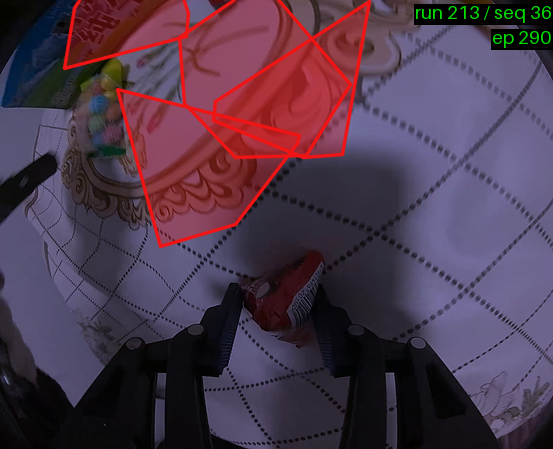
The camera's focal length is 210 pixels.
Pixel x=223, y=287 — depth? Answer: About 14.6 cm.
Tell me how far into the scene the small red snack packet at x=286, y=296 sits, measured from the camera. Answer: About 9.5 cm.
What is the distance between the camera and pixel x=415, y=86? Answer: About 6.9 cm.
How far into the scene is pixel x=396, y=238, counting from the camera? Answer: About 9.8 cm.
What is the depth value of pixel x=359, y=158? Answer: About 9.4 cm.
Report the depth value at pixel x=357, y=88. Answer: About 8.2 cm.
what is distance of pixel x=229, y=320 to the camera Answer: About 8.9 cm.
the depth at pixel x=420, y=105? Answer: About 7.2 cm.
